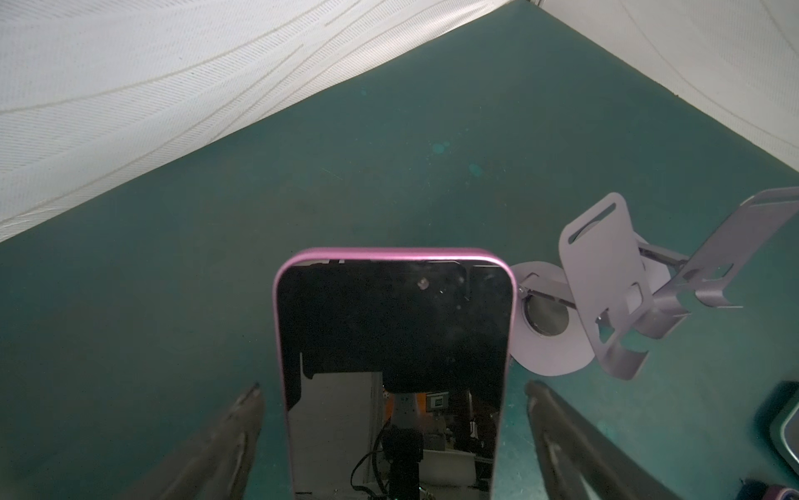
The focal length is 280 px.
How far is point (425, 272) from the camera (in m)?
0.077
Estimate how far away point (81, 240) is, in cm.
22.2
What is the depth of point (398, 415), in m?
0.089
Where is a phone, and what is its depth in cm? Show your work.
Position in the image: (392, 321)
Opposite edges: (281, 373), (505, 374)
Span in pixels = sqrt((505 - 281)^2 + (374 - 373)^2) = 224 px
Physical span ≈ 6.9 cm
Depth = focal length * physical span / span in pixels = 280 * 6.9 / 224 = 8.6 cm
